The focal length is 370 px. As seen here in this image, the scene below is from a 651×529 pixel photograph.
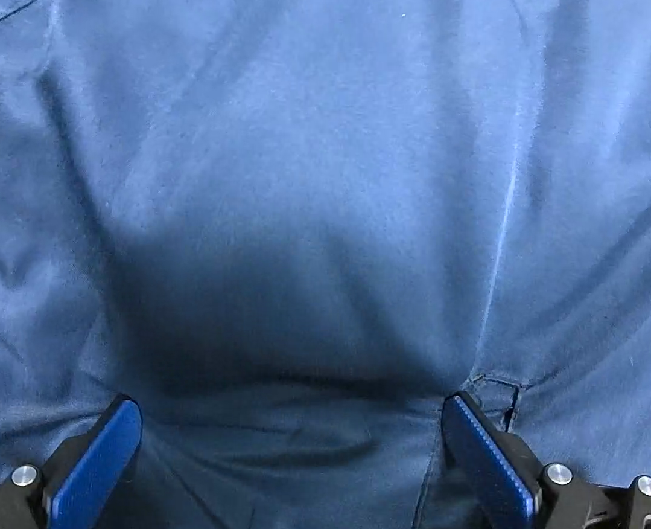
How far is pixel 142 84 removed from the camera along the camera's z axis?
3.43 inches

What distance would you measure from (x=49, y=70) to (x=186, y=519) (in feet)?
0.504

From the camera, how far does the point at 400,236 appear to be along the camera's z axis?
3.84 inches

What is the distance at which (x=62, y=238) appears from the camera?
0.305 ft

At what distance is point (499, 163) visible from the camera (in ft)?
0.315

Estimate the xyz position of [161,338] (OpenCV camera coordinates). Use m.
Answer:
(-0.049, 0.022, 0.102)

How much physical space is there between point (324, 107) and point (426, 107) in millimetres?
27

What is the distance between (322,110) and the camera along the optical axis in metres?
0.091

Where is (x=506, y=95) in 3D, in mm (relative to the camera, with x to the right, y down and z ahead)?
(54, -50, 93)

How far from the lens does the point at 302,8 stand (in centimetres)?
8.4

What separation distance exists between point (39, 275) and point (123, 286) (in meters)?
0.031

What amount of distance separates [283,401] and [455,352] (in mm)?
55

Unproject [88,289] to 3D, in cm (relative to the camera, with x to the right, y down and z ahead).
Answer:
(-7.2, 0.7, 9.7)

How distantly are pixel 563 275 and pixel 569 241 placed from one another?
0.012 m

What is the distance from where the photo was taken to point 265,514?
102 millimetres

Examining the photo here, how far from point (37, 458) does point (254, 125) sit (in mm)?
125

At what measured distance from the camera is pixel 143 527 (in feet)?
0.287

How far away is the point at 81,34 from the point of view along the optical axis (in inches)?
3.11
